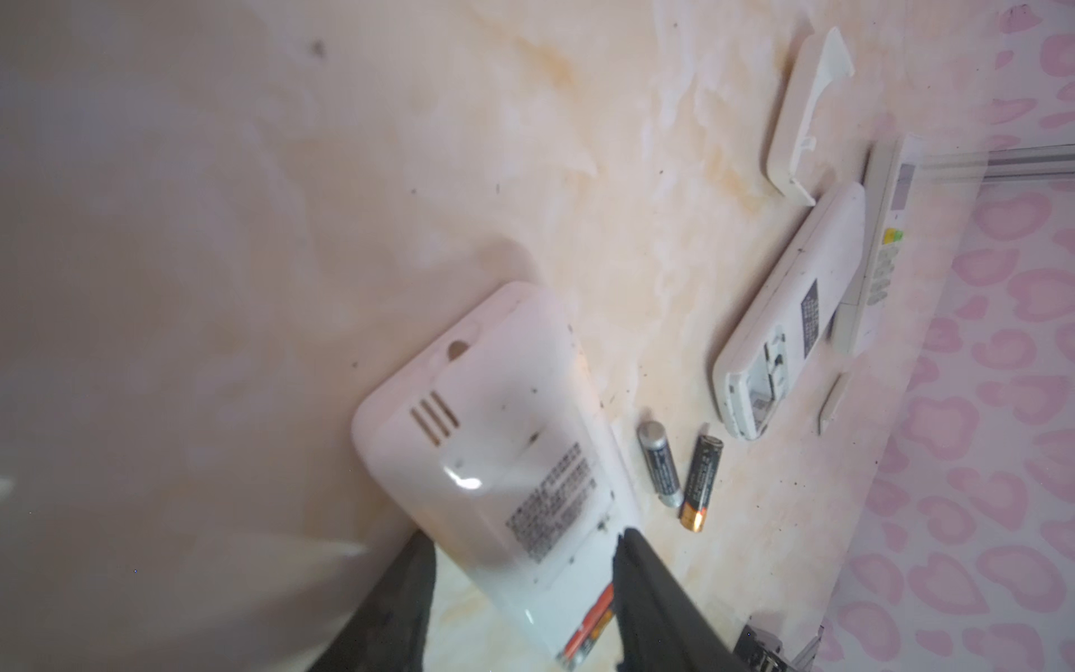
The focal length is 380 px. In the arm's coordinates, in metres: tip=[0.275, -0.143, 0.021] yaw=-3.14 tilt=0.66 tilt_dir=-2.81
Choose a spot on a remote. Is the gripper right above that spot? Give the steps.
Remote: at (500, 443)
Going straight down, the gripper lands at: (519, 553)
Error right in the image: about -0.007 m
Error up in the image: about 0.032 m
Image right, in the arm's axes = (cos(yaw), sin(yaw)) = (cos(-3.14), sin(-3.14)) = (-1.000, -0.002)
Image up, in the arm's axes = (-sin(yaw), cos(yaw)) = (0.002, -1.000)
Move = error right * image right + error up * image up = -0.007 * (-1.000, -0.002) + 0.032 * (0.002, -1.000) = (0.007, -0.032) m
Goal = tip + move = (0.275, -0.143) + (0.007, -0.032) = (0.282, -0.175) m
Length of the move = sqrt(0.007^2 + (-0.032)^2) = 0.033 m
Lined up (within 0.02 m)? 0.033 >= 0.02, so no
